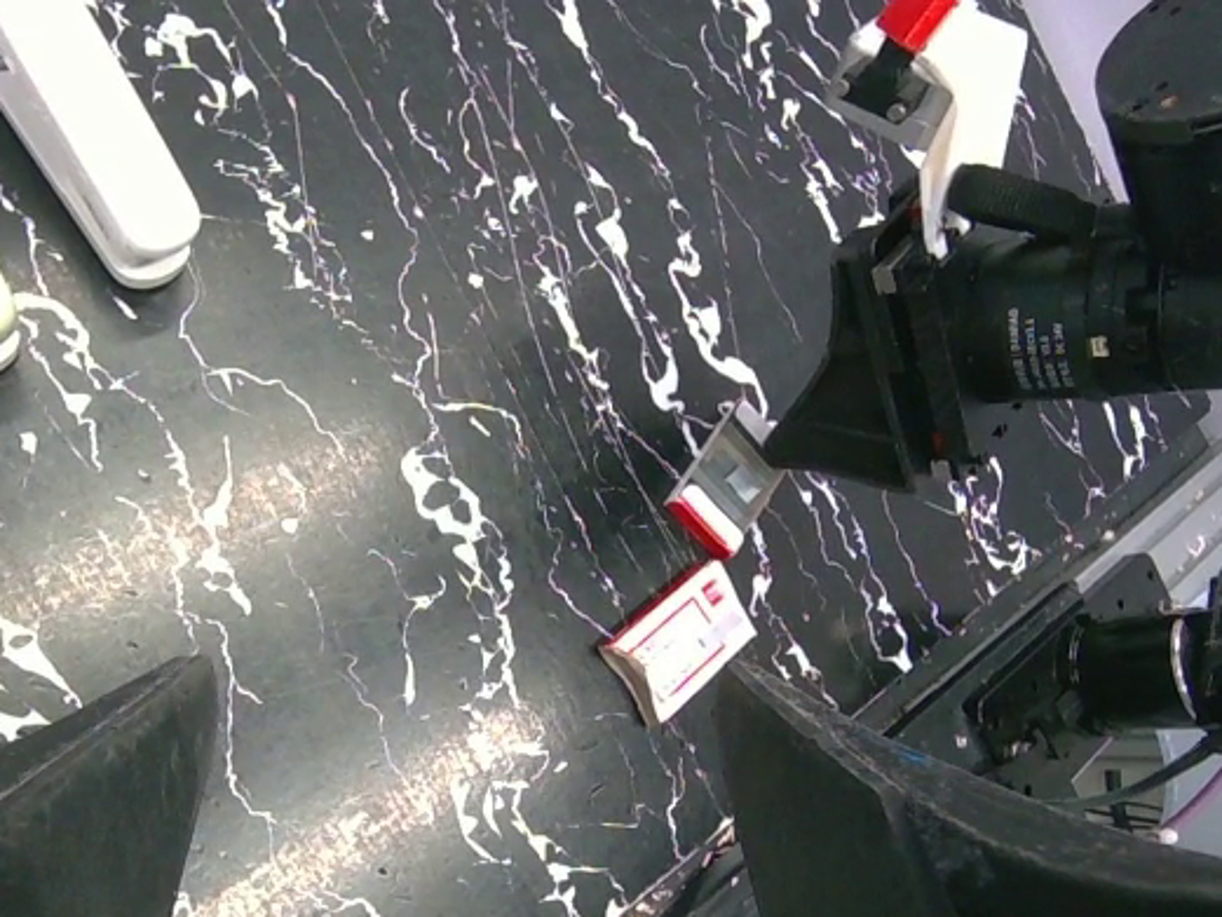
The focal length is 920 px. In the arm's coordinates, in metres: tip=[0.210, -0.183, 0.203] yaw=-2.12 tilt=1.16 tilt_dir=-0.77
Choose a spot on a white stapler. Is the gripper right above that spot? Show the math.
White stapler: pixel (41, 57)
Going straight down, the gripper lands at: (223, 734)
Gap right in the image ≈ -0.080 m
Gap up in the image ≈ 0.200 m
Image right, in the arm's axes = (cos(yaw), sin(yaw)) = (cos(-2.12), sin(-2.12)) = (-0.522, -0.853)
Image up, in the arm's axes = (-sin(yaw), cos(yaw)) = (0.853, -0.522)
Move = gap right × image right + gap up × image up = -0.080 × (-0.522, -0.853) + 0.200 × (0.853, -0.522) = (0.212, -0.036) m
New position = tip + move = (0.210, -0.183) + (0.212, -0.036) = (0.422, -0.219) m
Distance to move = √(0.212² + (-0.036)²) = 0.215 m
Lined up (within 0.02 m)? 0.215 ≥ 0.02, so no
